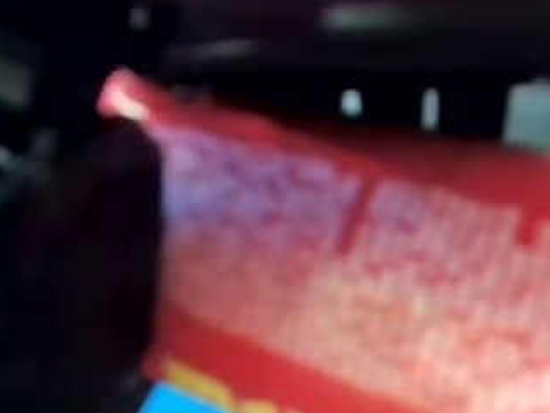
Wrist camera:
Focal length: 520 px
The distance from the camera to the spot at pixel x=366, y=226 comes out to 0.082 metres.
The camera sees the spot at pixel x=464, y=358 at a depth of 0.071 metres.
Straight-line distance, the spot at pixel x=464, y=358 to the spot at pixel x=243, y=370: 0.036 metres.
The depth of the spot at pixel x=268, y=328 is 0.085 metres.
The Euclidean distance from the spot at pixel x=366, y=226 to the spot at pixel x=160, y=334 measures 0.041 metres.
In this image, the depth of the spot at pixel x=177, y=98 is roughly 0.104 metres.
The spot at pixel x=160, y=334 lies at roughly 0.096 metres from the camera.
